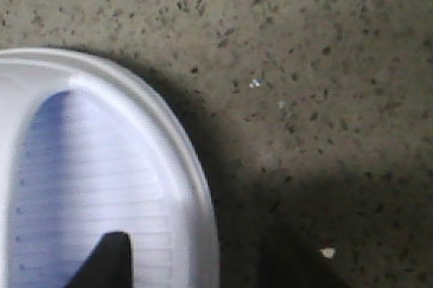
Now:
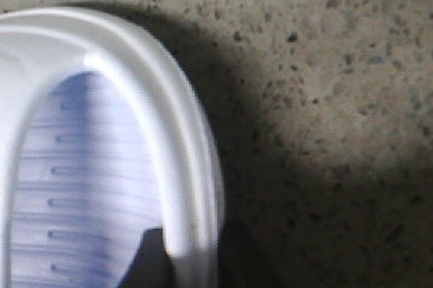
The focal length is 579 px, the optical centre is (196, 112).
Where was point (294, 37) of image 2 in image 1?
[196, 69]
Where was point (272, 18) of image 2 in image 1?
[178, 56]
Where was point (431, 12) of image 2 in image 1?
[289, 48]
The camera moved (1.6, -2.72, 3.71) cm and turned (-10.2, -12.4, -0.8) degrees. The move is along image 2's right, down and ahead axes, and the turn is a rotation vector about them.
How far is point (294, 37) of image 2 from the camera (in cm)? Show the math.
Same point in image 1: (196, 69)
Lens distortion: small
With the camera's turn undone = (196, 69) rotated by (10.2, 12.4, 0.8) degrees = (327, -39)
Parallax in y = -39 - 37 = -76 px
Pixels from centre = -39 - 112 = -151 px
Depth = (focal length × move down - pixels from centre × move ahead) / parallax = (579 × (-2.72) - (-151) × 3.71) / (-76) = (-1574.88 - (-560.21)) / (-76) = -1014.67 / (-76) = 13.4 cm
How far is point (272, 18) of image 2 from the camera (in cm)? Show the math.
Same point in image 1: (178, 56)
Lens distortion: small
With the camera's turn undone = (178, 56) rotated by (10.2, 12.4, 0.8) degrees = (308, -53)
Parallax in y = -53 - 18 = -71 px
Pixels from centre = -53 - 112 = -165 px
Depth = (focal length × move down - pixels from centre × move ahead) / parallax = (579 × (-2.72) - (-165) × 3.71) / (-71) = (-1574.88 - (-612.15)) / (-71) = -962.73 / (-71) = 13.6 cm
